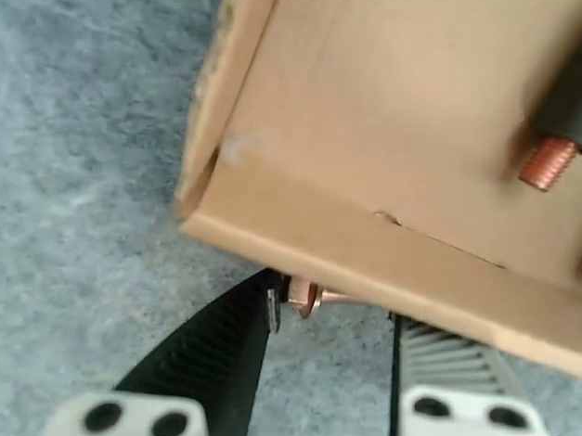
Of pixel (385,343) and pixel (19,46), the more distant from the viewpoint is pixel (385,343).
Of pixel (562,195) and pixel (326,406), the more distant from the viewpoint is pixel (326,406).
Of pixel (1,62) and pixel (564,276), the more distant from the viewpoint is pixel (564,276).
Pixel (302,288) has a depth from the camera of 12.0 cm.
